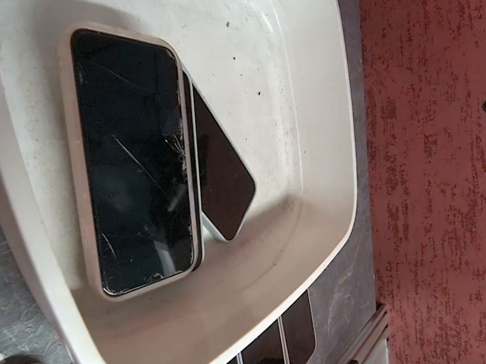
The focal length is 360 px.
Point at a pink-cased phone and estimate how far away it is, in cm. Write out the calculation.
Pixel: (133, 161)
Edge pixels: (71, 165), (194, 148)
Span in the image = √((194 − 71)² + (165 − 148)²) = 124 px
Actual span ≈ 8.4 cm
Distance from the camera = focal length × actual span ÷ span in the image = 360 × 8.4 ÷ 124 = 24.4 cm
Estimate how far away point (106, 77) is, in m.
0.215
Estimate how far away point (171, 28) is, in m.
0.292
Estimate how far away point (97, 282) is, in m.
0.219
